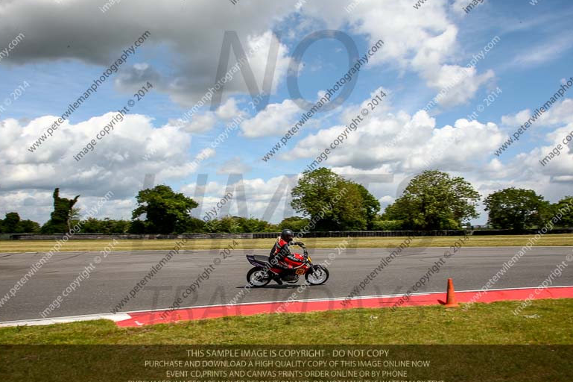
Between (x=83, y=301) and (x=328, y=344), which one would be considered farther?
(x=83, y=301)

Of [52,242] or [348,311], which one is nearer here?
[348,311]

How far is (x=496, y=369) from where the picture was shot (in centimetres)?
517

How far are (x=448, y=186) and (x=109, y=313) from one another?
6770 centimetres

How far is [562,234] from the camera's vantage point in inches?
1911

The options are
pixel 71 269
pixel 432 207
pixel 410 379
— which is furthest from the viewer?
pixel 432 207

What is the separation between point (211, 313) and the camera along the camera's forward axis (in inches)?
343

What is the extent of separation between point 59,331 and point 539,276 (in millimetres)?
13020

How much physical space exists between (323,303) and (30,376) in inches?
234

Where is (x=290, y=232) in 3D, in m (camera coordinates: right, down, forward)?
(0.10, 1.14, 11.82)

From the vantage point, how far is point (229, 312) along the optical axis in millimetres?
8738

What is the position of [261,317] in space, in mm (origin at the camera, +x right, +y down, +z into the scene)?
(-477, 2382, 8072)

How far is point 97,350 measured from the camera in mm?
6110

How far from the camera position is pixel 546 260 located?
58.5 feet

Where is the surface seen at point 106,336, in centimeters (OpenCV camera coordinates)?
(-288, 233, 689)

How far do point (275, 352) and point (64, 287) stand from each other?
29.6ft

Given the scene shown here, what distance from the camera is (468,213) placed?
6941 cm

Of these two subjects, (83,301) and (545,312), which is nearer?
(545,312)

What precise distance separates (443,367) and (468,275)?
926 cm

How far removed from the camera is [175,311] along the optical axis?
29.3ft

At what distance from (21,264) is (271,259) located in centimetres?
1445

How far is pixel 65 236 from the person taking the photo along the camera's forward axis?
167ft

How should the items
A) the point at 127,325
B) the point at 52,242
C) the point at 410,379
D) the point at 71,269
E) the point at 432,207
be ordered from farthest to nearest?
the point at 432,207, the point at 52,242, the point at 71,269, the point at 127,325, the point at 410,379
